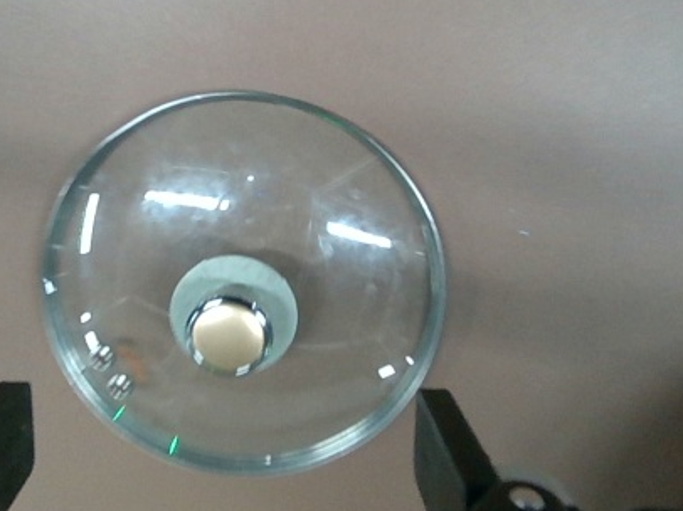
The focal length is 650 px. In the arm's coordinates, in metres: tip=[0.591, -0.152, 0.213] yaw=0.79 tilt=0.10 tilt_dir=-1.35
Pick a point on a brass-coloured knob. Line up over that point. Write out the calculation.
Brass-coloured knob: at (234, 333)
Where the gripper would land: (268, 218)
Error right in the picture ≈ -0.016 m
Error up in the picture ≈ -0.048 m
Picture right, in the arm's axes = (cos(yaw), sin(yaw)) = (cos(0.79), sin(0.79)) = (0.704, 0.710)
Picture up, in the arm's axes = (-sin(yaw), cos(yaw)) = (-0.710, 0.704)
Move = error right × picture right + error up × picture up = -0.016 × (0.704, 0.710) + (-0.048) × (-0.710, 0.704) = (0.023, -0.045) m
Target = tip + move = (0.591, -0.152) + (0.023, -0.045) = (0.614, -0.197) m
Distance to move = √(0.023² + (-0.045)²) = 0.051 m
Lined up before the move (within 0.02 m)? 0.051 ≥ 0.02, so no
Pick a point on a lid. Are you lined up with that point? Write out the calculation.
Lid: at (244, 271)
Where the gripper would land: (268, 218)
Error right in the picture ≈ -0.011 m
Error up in the picture ≈ -0.021 m
Picture right, in the arm's axes = (cos(yaw), sin(yaw)) = (cos(0.79), sin(0.79)) = (0.704, 0.710)
Picture up, in the arm's axes = (-sin(yaw), cos(yaw)) = (-0.710, 0.704)
Move = error right × picture right + error up × picture up = -0.011 × (0.704, 0.710) + (-0.021) × (-0.710, 0.704) = (0.007, -0.023) m
Target = tip + move = (0.591, -0.152) + (0.007, -0.023) = (0.598, -0.175) m
Distance to move = √(0.007² + (-0.023)²) = 0.024 m
Lined up (within 0.02 m)? 0.024 ≥ 0.02, so no
